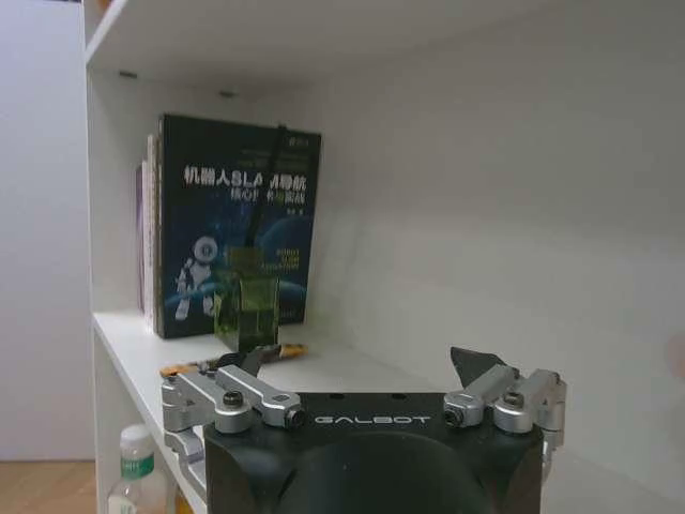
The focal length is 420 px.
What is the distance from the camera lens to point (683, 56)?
24.3cm

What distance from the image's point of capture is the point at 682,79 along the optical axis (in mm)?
243

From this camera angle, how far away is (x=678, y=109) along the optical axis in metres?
0.244

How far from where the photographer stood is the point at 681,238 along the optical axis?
0.247m
